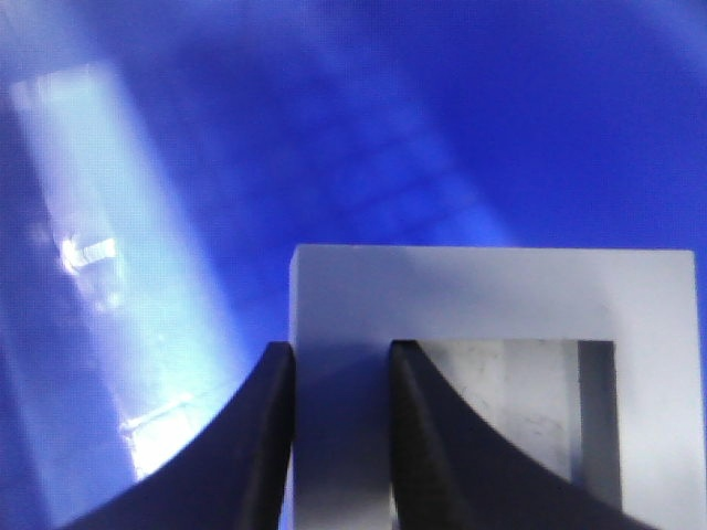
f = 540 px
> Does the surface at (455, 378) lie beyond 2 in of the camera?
Yes
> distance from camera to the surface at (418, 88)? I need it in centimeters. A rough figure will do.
I'd estimate 37 cm.
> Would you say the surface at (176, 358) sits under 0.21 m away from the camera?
No
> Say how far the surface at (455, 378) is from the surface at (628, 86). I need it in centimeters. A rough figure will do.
Best guess: 17 cm.
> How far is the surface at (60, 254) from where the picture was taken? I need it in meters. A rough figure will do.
The surface at (60, 254) sits about 0.29 m away.
